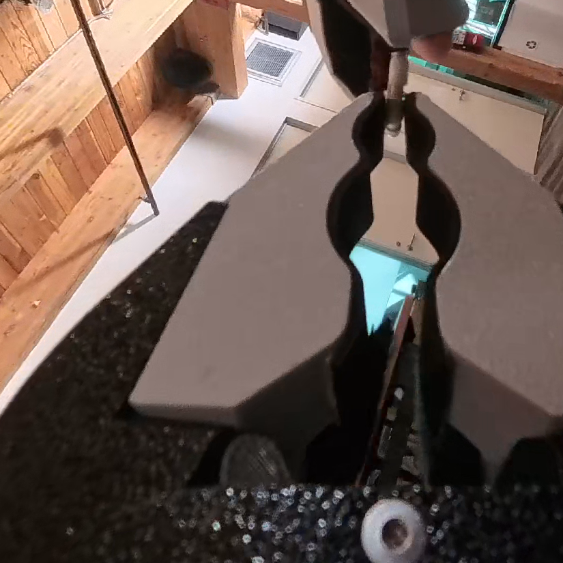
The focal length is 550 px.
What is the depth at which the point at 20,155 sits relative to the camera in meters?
3.31

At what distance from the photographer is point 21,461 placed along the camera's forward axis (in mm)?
71

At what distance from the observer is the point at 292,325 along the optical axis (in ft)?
0.26

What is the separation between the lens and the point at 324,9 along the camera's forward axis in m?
0.17

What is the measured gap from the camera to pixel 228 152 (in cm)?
488.9

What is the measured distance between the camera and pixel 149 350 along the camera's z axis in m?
0.08

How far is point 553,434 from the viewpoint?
2.48 inches
